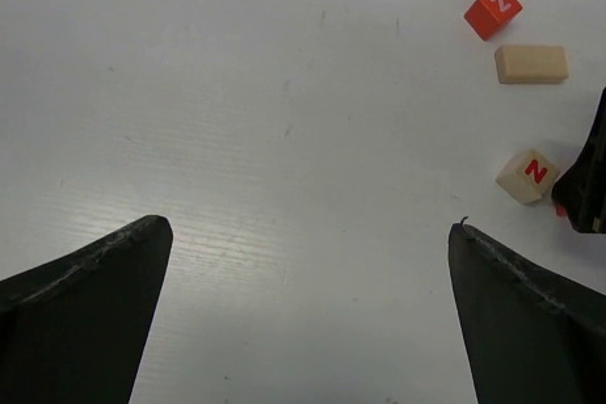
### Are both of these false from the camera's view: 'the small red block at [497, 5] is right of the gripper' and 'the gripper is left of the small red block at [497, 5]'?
no

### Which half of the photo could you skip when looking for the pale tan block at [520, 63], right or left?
left

